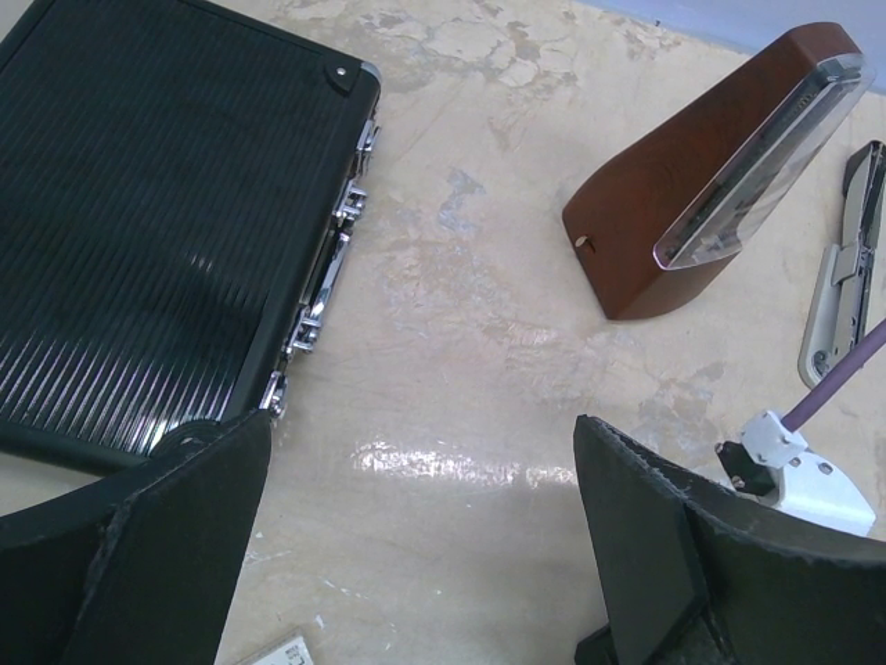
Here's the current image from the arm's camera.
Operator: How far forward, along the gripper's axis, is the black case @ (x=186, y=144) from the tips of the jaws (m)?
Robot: 0.209 meters
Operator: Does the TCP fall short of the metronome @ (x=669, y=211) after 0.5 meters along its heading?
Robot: nope
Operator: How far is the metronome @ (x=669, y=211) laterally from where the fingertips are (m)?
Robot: 0.147 meters to the right
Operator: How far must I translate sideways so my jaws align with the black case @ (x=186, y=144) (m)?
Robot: 0.144 meters to the left
